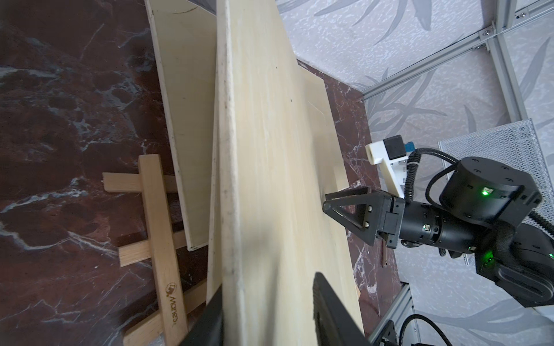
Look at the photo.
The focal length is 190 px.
i need the depth for the point at (217, 332)
Tell me briefly. Answer: 6.3 centimetres from the camera.
Okay, the point at (270, 148) versus the point at (417, 309): which one's closer to the camera? Tell me briefly. Answer: The point at (270, 148), I think.
The point at (329, 133) or the point at (104, 314), farther from camera? Answer in a sentence. Answer: I'd go with the point at (329, 133).
Who is nearer to the camera, the point at (359, 271) or the point at (500, 172)? Answer in a sentence. Answer: The nearer one is the point at (500, 172).
